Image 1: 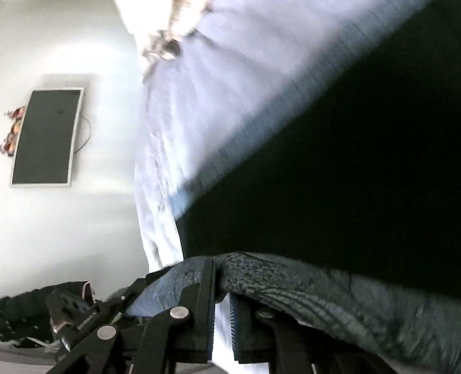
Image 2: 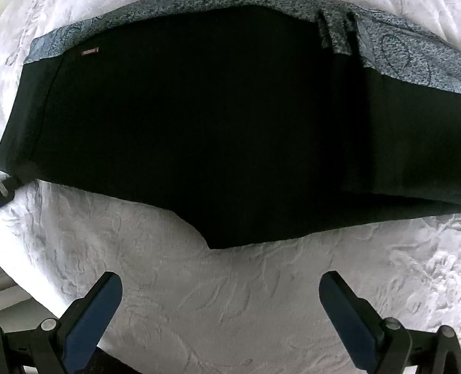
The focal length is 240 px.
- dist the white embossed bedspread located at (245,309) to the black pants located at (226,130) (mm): 116
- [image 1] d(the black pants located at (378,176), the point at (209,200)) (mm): 271
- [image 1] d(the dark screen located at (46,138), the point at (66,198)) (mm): 422
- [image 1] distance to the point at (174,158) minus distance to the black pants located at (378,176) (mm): 360
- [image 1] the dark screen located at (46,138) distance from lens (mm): 1135
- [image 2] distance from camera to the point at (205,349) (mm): 137
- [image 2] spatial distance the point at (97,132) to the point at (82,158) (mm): 24
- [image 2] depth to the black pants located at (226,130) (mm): 144
